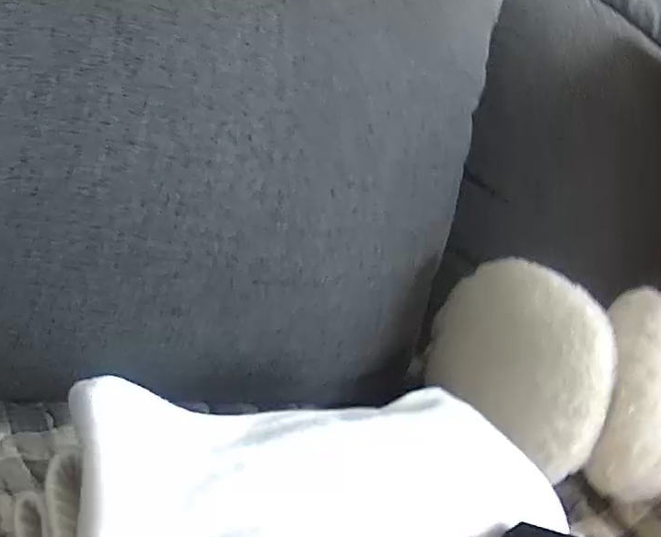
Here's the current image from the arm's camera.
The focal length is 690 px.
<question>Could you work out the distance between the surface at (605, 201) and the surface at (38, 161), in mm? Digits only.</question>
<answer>387</answer>
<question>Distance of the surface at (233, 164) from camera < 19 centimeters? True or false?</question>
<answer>False.</answer>
